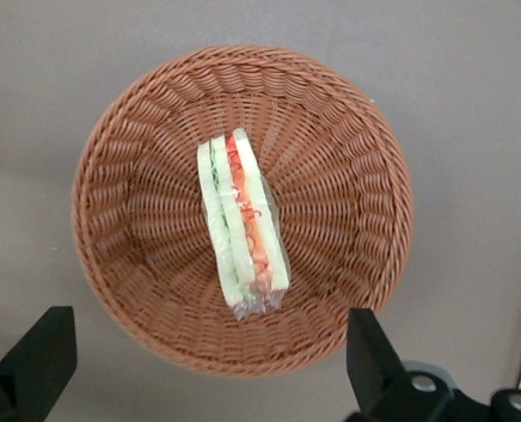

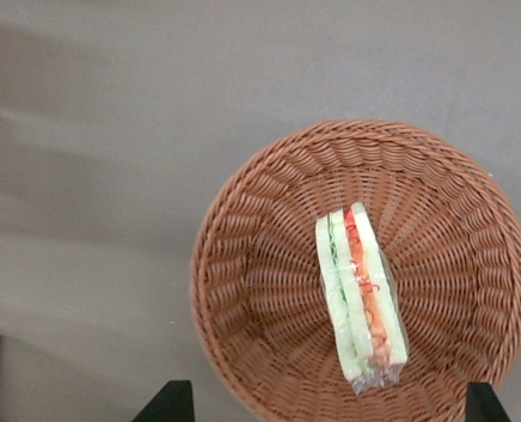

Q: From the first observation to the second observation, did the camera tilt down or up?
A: up
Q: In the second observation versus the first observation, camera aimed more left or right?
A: left
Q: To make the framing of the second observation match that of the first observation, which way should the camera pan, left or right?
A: right
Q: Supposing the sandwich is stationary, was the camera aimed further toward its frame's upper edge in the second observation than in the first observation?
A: yes
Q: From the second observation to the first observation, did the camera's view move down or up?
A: down
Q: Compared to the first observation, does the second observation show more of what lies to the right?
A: no
